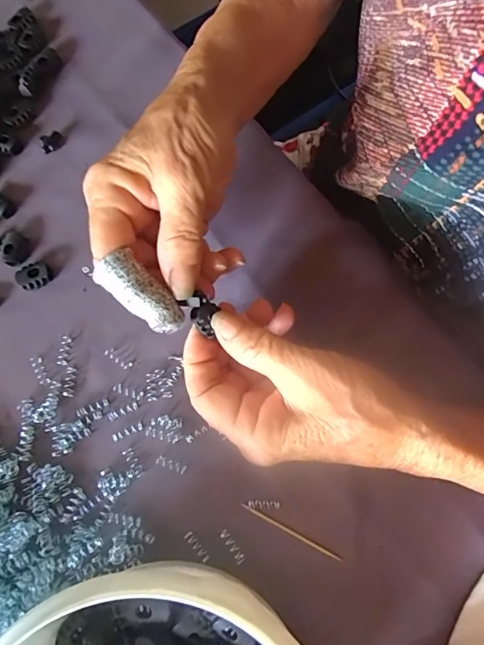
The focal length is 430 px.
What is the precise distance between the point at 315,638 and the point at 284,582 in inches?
1.16

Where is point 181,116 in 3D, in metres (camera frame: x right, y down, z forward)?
(-0.030, -0.100, 0.209)

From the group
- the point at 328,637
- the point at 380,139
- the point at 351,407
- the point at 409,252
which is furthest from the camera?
the point at 409,252

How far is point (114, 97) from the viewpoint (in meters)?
0.32

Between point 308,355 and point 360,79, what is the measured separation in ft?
0.70

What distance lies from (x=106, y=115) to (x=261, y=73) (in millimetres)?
129

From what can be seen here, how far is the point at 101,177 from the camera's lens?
0.680 feet

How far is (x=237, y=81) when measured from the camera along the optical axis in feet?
0.80

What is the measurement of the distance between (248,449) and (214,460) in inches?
2.39

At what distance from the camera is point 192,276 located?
0.21m

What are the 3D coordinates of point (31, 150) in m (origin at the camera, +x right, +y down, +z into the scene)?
(-0.152, -0.124, 0.309)

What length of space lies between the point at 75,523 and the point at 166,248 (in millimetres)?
164

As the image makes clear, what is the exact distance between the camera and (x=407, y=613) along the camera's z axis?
234mm

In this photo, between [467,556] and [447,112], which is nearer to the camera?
[447,112]

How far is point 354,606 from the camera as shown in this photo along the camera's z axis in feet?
0.76

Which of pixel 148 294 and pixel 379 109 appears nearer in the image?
pixel 148 294

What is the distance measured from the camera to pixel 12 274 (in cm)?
28.6

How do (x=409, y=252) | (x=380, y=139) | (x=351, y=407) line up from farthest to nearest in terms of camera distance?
(x=409, y=252)
(x=380, y=139)
(x=351, y=407)

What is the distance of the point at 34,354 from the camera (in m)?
0.28

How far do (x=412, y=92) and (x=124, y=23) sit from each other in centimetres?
23.9

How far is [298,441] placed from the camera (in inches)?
7.89

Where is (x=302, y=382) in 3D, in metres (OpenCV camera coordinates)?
(0.028, 0.028, 0.199)

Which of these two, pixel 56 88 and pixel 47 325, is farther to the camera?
pixel 56 88
